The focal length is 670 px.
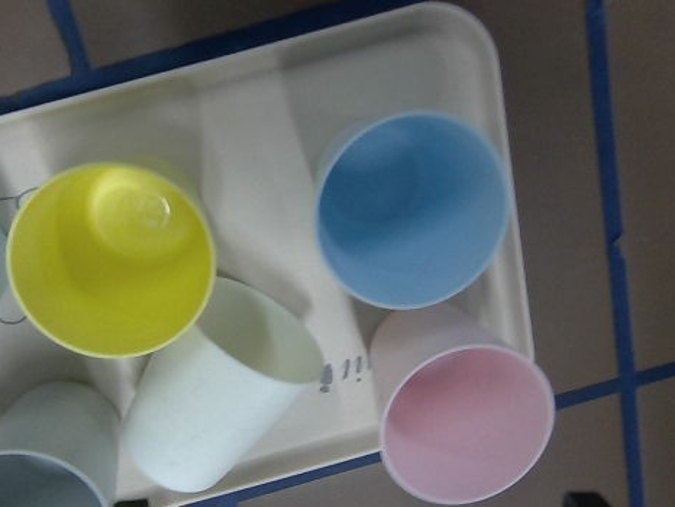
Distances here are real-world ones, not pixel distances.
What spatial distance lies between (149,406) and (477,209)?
0.547ft

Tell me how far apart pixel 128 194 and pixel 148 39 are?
7.2cm

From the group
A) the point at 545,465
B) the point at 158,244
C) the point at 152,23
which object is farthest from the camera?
the point at 545,465

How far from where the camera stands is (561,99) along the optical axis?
34.3cm

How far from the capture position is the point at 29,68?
30.1 cm

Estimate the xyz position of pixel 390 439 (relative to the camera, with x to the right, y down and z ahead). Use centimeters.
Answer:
(2.3, 8.3, 29.8)

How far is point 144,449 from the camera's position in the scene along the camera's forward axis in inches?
11.67

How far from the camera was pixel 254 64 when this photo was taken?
0.312 meters

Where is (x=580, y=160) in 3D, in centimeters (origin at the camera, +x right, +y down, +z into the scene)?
(12.4, -4.8, 35.3)

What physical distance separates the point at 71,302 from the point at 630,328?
0.980 ft

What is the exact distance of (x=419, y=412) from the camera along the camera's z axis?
337mm

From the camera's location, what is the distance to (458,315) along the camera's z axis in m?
0.342

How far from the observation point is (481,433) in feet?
1.053

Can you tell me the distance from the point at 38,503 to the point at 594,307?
1.026ft

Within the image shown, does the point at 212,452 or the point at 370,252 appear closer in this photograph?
the point at 212,452

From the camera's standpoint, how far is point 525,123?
0.344 m

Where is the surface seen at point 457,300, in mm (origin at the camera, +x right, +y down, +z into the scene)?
(64, 25, 363)

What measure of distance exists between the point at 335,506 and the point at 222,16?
0.275 meters

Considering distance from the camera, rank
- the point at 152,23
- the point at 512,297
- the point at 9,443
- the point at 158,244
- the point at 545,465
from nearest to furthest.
the point at 9,443, the point at 152,23, the point at 158,244, the point at 512,297, the point at 545,465

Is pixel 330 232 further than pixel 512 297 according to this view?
No

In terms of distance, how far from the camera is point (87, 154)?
31.3 cm

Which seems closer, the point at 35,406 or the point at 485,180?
the point at 485,180

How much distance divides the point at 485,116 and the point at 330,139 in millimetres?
77
